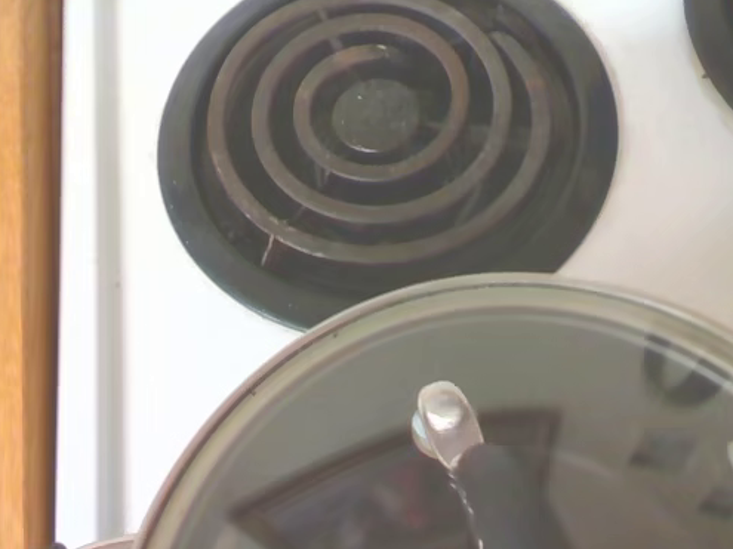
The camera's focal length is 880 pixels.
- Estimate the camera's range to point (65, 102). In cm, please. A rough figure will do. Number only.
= 38
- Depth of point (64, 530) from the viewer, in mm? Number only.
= 313
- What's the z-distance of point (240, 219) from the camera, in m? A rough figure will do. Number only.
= 0.34
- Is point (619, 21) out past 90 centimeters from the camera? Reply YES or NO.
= NO
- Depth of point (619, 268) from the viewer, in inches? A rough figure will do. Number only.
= 13
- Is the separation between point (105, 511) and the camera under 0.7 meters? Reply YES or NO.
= YES
